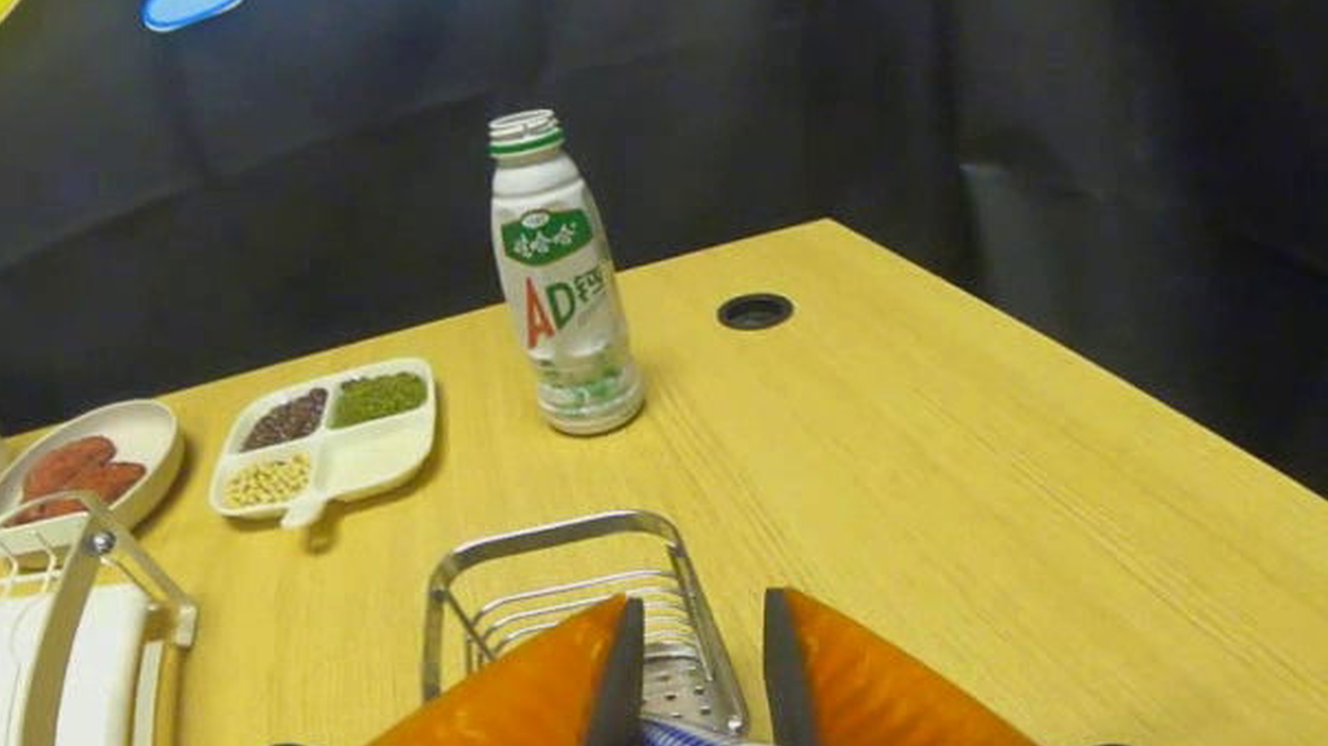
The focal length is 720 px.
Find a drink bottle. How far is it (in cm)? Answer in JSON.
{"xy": [565, 284], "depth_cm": 34.9}
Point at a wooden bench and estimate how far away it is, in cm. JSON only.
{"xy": [1048, 536], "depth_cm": 26.5}
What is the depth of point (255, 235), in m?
0.59
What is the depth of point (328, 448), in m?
0.39
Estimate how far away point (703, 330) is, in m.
0.51
